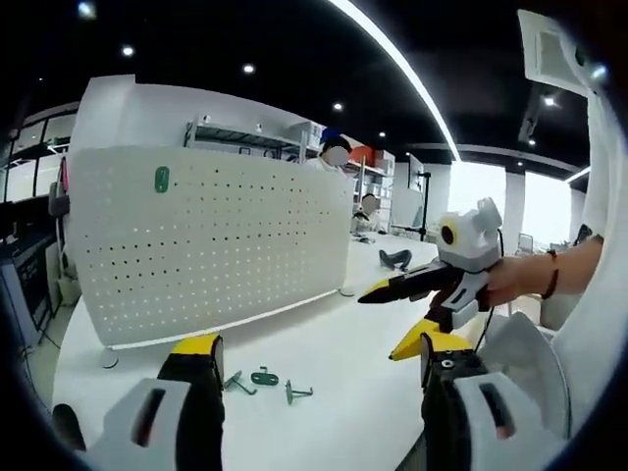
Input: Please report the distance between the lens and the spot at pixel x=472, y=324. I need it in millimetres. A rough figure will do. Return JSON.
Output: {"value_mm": 442}
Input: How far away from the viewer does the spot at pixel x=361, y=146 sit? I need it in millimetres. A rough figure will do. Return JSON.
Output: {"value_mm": 4575}
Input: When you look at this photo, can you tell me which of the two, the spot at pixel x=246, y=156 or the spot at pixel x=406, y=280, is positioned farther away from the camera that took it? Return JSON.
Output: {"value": "spot at pixel x=246, y=156"}
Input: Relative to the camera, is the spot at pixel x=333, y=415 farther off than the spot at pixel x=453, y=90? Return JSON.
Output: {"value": false}
